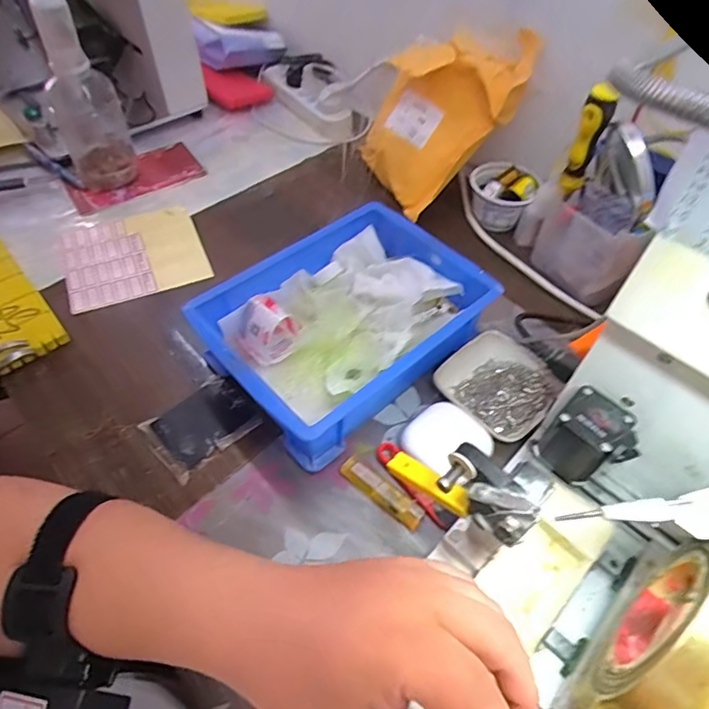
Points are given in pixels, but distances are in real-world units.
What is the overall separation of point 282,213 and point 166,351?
0.30 metres

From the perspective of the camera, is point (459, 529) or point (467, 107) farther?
point (467, 107)

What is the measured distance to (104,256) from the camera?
0.60m

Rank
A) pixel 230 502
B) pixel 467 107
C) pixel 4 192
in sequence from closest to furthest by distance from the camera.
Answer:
1. pixel 230 502
2. pixel 467 107
3. pixel 4 192

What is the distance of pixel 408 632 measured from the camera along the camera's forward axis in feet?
0.62

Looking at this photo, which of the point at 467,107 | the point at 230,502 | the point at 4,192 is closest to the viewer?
the point at 230,502

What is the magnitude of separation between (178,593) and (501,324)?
406 mm

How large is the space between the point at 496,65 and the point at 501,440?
42.4cm

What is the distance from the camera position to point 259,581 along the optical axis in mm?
230

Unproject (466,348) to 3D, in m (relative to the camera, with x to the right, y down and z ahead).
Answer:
(0.109, -0.006, 0.491)

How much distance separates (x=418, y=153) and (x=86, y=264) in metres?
0.42

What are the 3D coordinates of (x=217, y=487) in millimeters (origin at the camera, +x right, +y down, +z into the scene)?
(-116, 113, 424)

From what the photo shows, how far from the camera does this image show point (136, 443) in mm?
446

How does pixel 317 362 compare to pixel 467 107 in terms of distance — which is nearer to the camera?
pixel 317 362

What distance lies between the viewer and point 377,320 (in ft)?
1.55

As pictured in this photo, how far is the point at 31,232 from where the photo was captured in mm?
656

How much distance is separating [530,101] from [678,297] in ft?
1.50

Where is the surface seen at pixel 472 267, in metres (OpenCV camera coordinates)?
(0.113, -0.084, 0.482)

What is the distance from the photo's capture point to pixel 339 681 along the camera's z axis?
0.18 meters

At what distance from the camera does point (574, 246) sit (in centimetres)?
54.4

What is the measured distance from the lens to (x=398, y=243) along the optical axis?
529 millimetres

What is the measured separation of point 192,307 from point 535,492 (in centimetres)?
32.8
